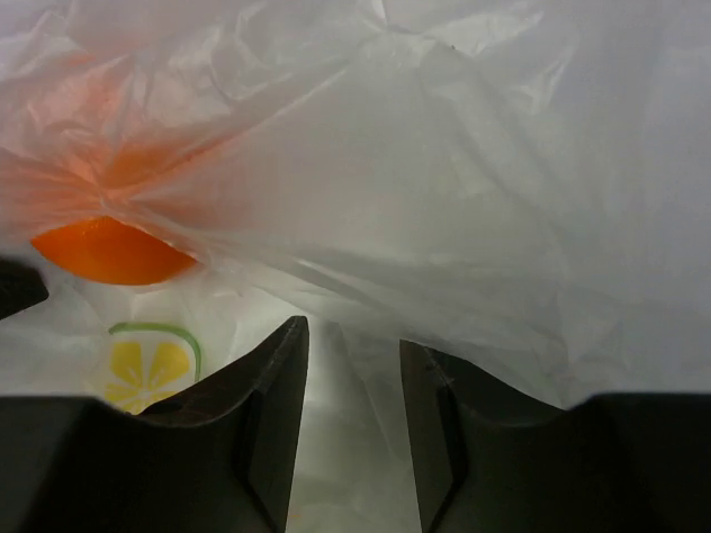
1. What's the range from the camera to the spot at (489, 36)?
approximately 146 millimetres
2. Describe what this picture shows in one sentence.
Two dark gripper fingers reach in from the bottom toward crumpled translucent white plastic, with a smooth orange object partly covered by it and a yellow citrus-slice design with a green rim at the lower left.
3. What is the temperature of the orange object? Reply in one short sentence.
I can't tell its temperature from a photo.
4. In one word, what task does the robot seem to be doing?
Bagging
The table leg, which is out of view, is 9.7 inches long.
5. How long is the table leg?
9.7 inches
